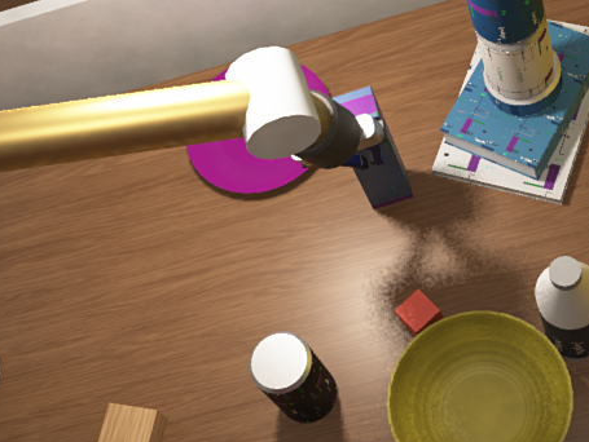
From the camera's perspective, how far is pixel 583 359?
4.425ft

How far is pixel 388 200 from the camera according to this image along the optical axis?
1.48m

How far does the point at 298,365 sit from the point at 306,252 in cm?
21.4

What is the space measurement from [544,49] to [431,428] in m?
0.41

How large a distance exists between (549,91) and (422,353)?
317 mm

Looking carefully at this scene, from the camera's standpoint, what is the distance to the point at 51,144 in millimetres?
1092

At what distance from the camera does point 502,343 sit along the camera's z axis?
4.484ft

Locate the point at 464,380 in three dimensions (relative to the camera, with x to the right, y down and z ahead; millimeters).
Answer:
(180, 170, 1377)

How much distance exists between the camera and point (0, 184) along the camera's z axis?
1.64 meters

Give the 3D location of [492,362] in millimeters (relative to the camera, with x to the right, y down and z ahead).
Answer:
(210, 150, 1375)

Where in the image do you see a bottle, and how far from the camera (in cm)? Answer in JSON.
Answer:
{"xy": [572, 309], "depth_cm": 123.5}

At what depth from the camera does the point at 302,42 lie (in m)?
1.61

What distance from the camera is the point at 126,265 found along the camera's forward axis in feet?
5.07

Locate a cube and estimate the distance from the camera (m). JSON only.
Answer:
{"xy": [418, 313], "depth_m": 1.388}

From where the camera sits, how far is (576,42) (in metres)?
1.46
